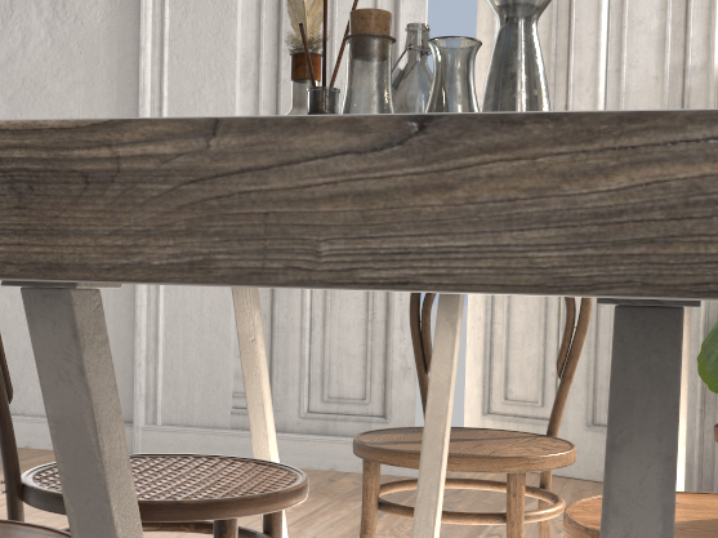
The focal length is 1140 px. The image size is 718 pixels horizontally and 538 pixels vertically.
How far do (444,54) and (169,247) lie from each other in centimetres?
115

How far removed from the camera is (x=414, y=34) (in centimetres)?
146

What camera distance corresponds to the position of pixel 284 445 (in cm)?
462

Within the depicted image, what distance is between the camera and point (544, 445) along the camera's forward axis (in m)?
2.20

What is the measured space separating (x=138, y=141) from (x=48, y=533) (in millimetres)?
1218

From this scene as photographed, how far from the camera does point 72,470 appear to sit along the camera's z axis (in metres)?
0.78

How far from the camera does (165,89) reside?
482 centimetres

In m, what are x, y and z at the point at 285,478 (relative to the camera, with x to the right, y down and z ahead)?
(-0.12, 0.33, 1.77)

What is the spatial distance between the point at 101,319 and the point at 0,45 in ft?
15.2

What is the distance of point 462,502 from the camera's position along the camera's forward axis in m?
3.96

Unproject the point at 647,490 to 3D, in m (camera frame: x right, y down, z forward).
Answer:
(0.15, 0.12, 0.59)

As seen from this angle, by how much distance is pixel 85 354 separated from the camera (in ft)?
2.45

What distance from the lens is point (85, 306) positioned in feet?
2.45

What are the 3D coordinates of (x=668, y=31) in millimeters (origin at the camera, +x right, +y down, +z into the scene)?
(1160, -886, 4343)

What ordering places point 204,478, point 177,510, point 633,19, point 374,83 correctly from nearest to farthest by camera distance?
point 374,83 < point 177,510 < point 204,478 < point 633,19

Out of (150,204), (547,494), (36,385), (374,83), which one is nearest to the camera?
(150,204)

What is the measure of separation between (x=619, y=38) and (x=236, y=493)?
3308 millimetres

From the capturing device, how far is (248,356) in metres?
2.06

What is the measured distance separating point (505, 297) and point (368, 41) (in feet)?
12.5

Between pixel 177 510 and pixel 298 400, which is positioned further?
pixel 298 400

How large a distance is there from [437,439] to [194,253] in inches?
64.8

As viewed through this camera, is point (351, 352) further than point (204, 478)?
Yes

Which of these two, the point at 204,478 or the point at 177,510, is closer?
the point at 177,510
